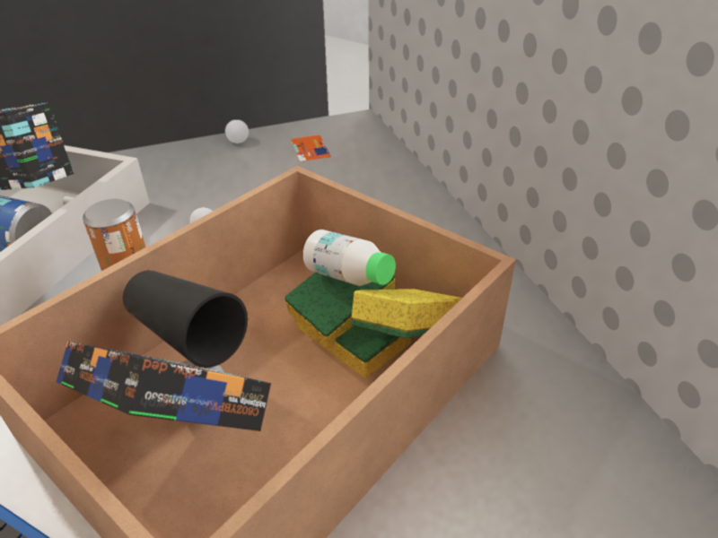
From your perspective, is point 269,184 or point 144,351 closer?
point 144,351

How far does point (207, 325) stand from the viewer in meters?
0.566

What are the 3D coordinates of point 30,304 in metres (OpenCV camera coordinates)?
(-0.396, 0.043, 0.716)

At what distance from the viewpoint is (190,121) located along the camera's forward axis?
4.601 ft

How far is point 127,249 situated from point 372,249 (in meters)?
0.270

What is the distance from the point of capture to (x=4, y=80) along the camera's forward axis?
121.7 cm

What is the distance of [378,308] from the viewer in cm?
55.7

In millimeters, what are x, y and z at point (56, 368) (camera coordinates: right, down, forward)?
(-289, 96, 566)

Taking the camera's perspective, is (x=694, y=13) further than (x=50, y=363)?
No

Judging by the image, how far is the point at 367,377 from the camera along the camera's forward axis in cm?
61.3

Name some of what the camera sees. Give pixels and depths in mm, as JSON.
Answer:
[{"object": "bottle", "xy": [347, 258], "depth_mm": 577}, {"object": "ball", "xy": [237, 131], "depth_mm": 1016}]

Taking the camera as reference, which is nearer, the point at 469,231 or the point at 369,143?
the point at 469,231

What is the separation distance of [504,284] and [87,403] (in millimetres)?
433

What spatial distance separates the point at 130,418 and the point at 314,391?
181 mm

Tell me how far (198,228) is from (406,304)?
247 mm

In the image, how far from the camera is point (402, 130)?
1025 millimetres

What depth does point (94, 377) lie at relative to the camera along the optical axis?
0.428 metres

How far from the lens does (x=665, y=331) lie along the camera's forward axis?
21.35 inches
